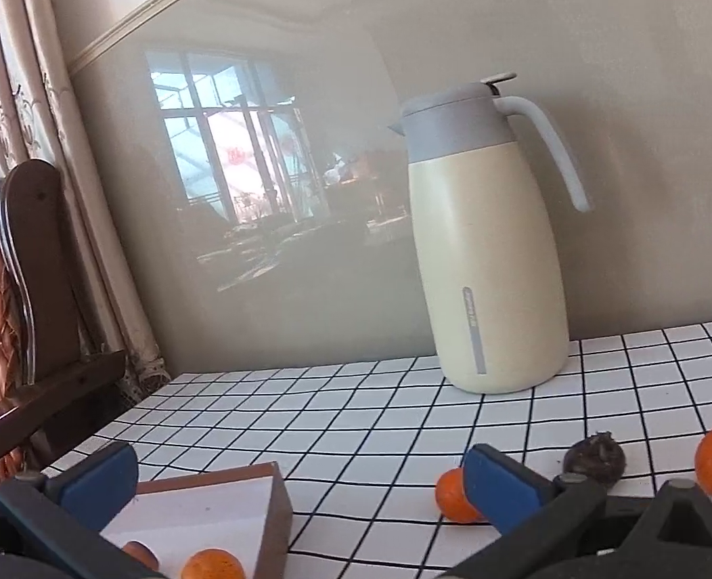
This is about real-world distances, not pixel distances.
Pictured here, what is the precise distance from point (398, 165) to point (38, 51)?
63.1 centimetres

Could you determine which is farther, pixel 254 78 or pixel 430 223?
pixel 254 78

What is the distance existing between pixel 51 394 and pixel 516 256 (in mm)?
604

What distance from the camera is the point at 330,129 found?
1.938ft

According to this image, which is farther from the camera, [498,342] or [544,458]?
[498,342]

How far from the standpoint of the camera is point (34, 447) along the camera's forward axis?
2.018 feet

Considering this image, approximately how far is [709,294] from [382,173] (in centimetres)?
40.4

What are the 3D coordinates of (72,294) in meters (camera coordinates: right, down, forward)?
(-0.449, 0.001, 0.716)

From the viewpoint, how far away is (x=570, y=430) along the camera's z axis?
361 mm

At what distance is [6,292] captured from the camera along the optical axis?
0.64 meters

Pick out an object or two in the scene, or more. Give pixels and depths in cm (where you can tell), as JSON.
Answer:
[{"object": "box", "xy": [207, 512], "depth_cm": 34.3}, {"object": "loose orange", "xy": [452, 496]}, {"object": "dark fruit", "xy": [594, 459], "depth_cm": 28.2}]

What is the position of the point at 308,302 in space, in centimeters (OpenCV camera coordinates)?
(-6.2, 1.7, 66.9)

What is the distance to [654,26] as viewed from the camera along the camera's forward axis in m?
0.41

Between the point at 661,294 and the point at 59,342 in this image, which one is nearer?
the point at 661,294

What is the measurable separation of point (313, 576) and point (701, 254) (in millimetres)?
493

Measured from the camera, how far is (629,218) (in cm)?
48.4

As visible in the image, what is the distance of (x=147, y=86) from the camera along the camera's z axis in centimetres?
67.2

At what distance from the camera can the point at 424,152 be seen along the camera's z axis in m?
0.43
